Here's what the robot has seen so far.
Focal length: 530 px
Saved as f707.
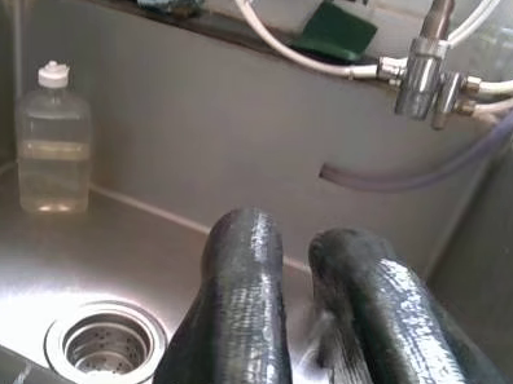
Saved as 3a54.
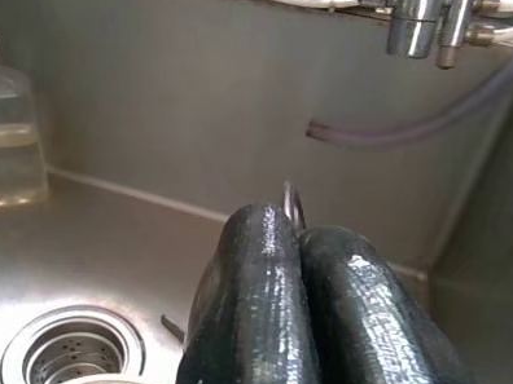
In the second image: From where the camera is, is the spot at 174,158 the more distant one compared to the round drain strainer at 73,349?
yes

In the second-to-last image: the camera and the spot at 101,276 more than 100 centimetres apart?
no

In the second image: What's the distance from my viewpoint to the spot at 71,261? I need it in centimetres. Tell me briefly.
I'd say 47.5 centimetres.

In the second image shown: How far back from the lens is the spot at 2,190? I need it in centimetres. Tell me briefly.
Approximately 51.6 centimetres.

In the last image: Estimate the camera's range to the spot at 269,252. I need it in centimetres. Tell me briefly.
The depth is 7.0 centimetres.

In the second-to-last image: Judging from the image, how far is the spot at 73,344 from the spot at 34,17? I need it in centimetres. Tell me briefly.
They're about 36.8 centimetres apart.

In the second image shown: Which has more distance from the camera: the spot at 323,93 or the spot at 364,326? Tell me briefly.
The spot at 323,93 is farther.

